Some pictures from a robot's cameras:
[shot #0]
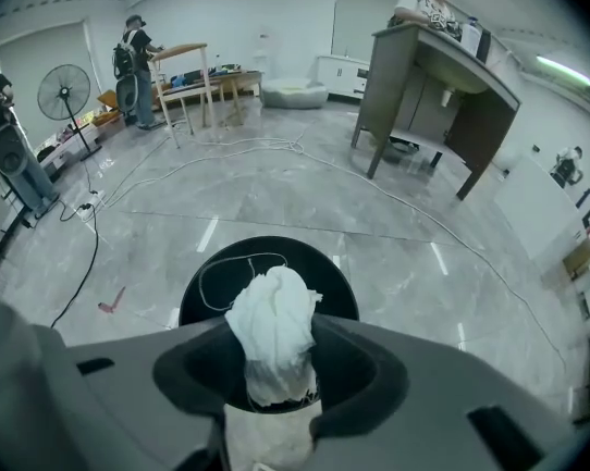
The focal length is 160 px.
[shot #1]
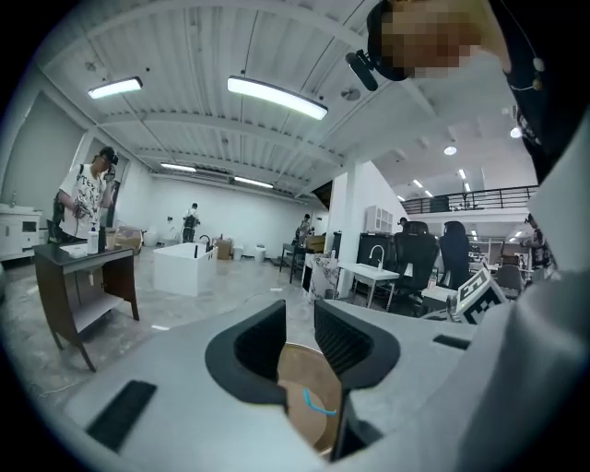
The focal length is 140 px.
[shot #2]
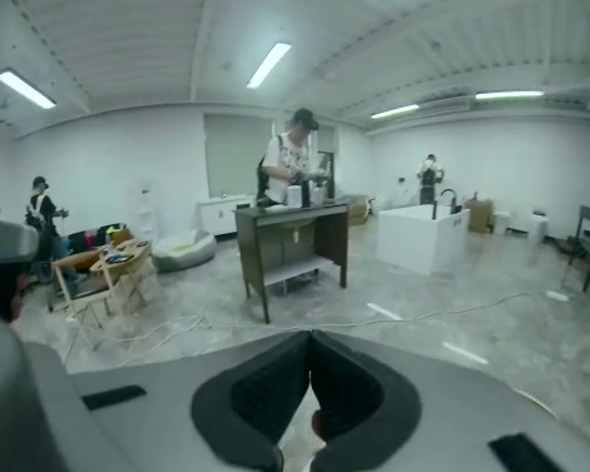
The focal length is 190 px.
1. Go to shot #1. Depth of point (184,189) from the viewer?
~393.9 centimetres.
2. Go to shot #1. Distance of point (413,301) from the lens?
~139.3 centimetres.
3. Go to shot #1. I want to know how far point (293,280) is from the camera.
~318.1 centimetres.
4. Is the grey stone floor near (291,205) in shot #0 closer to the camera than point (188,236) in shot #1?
Yes.
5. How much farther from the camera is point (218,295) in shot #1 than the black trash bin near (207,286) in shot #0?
158.8 centimetres.
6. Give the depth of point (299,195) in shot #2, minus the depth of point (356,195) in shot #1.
-104.4 centimetres.
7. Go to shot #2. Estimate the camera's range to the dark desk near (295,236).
~141.5 centimetres.
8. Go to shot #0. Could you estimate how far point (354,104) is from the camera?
~240.2 centimetres.
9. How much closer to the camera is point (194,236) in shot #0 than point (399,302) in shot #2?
75.5 centimetres.
